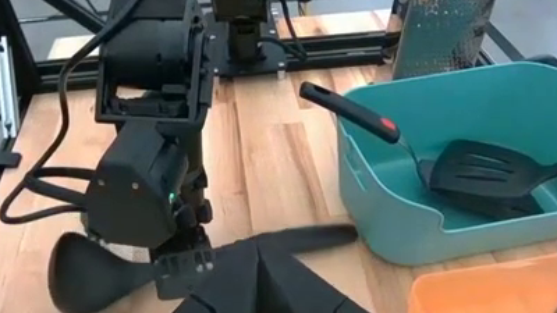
<question>Let me know the depth of point (11, 290). Tell me briefly.</question>
<answer>Around 455mm.</answer>
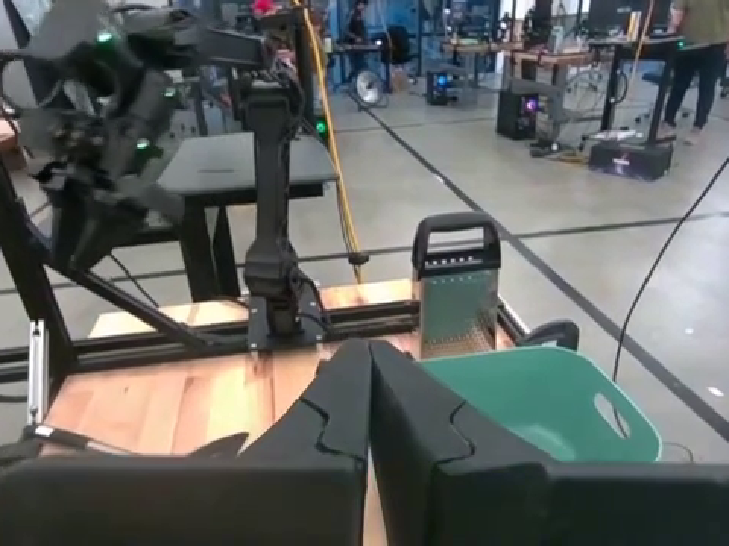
<question>Let me know the depth of point (293, 486). Tell me briefly.</question>
<answer>Around 34mm.</answer>
